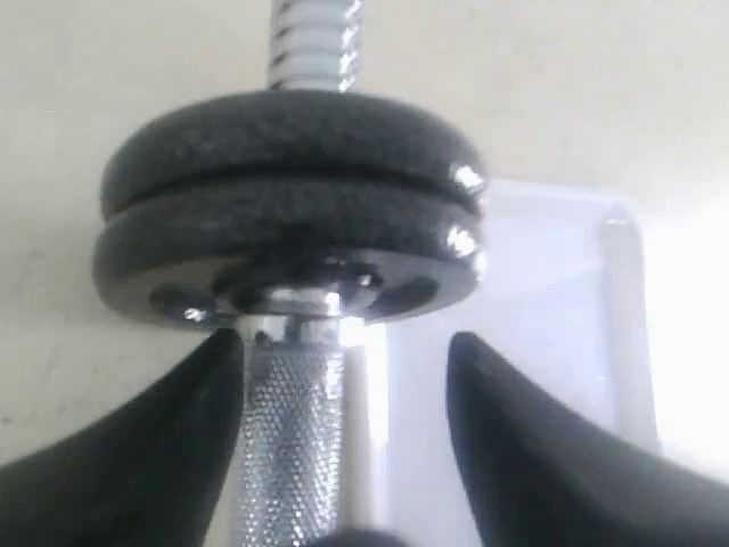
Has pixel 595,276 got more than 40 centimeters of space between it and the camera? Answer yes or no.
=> no
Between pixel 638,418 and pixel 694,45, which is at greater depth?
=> pixel 694,45
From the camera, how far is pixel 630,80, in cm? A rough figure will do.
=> 33 centimeters
